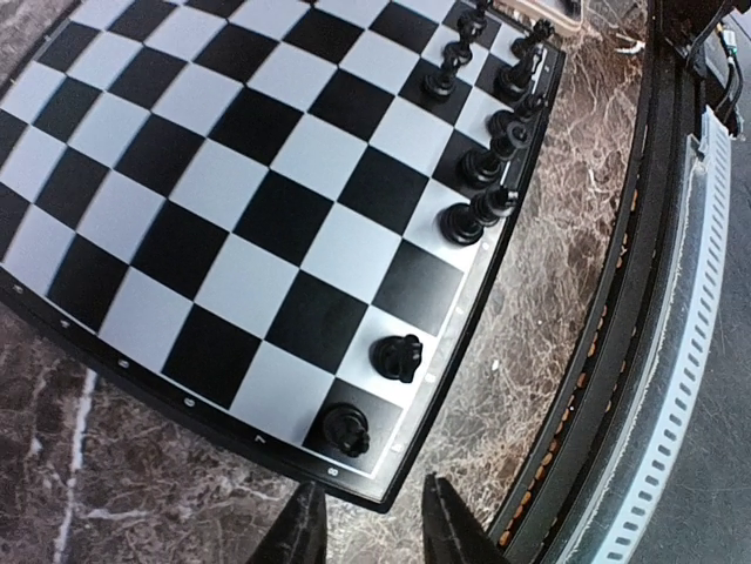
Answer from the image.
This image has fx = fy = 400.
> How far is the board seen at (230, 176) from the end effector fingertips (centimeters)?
Approx. 13.2 cm
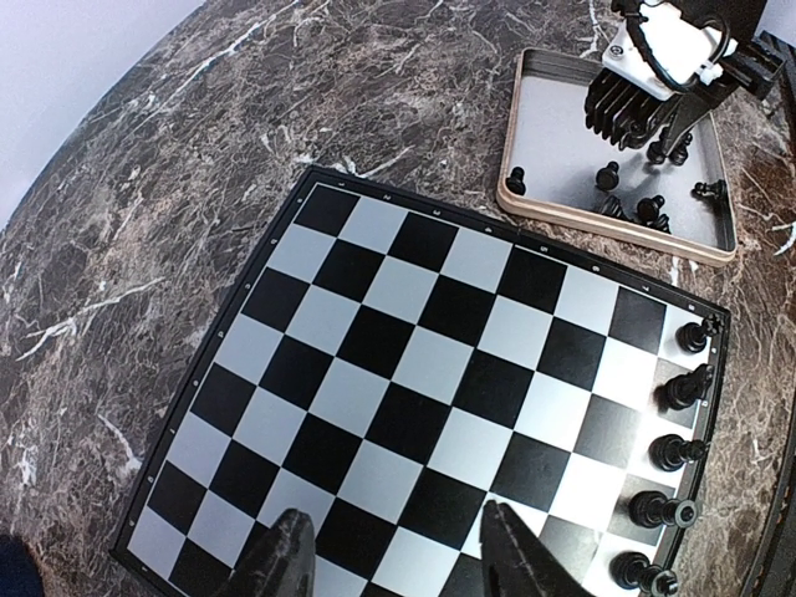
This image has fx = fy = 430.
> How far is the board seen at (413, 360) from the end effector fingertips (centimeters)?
Approx. 12.2 cm
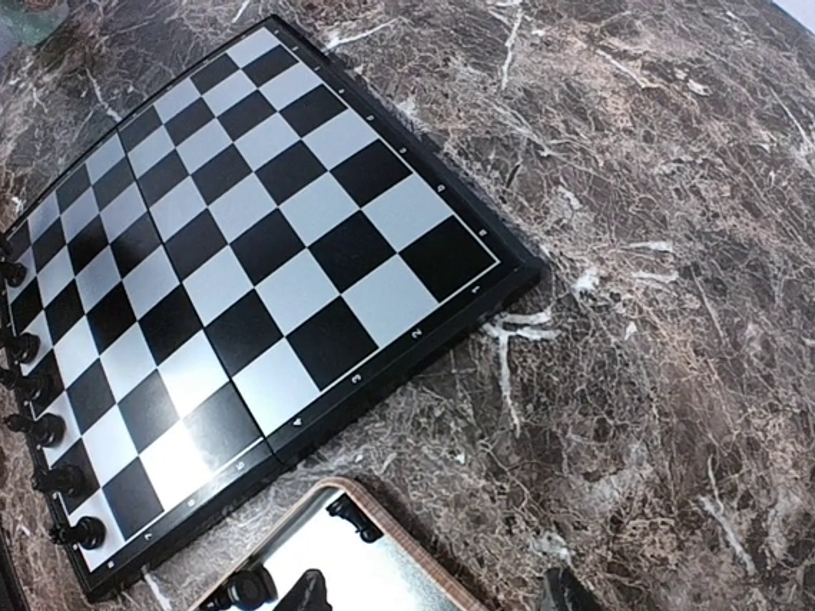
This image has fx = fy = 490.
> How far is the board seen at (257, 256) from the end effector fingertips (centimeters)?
Approx. 18.6 cm
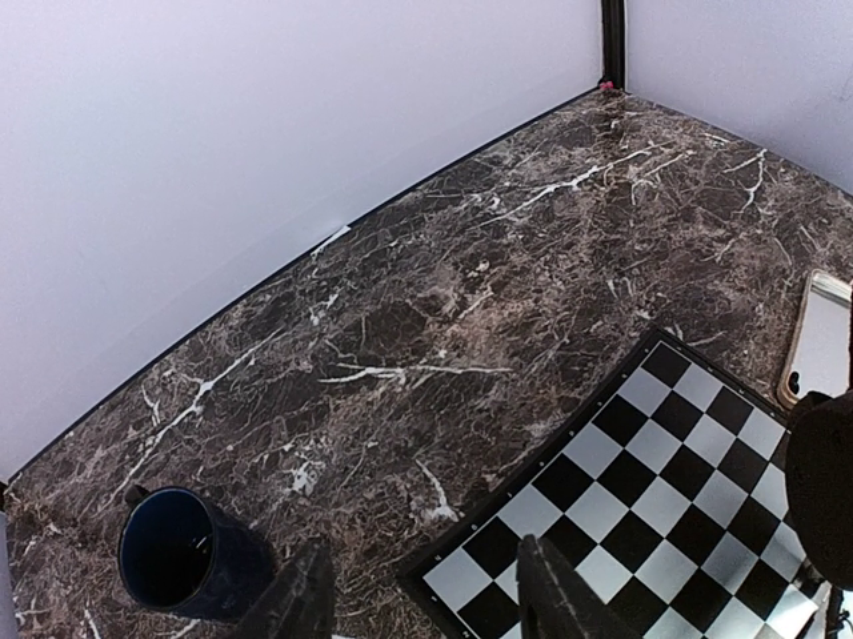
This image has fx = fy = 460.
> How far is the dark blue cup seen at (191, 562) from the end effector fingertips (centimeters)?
Approx. 31.2 cm
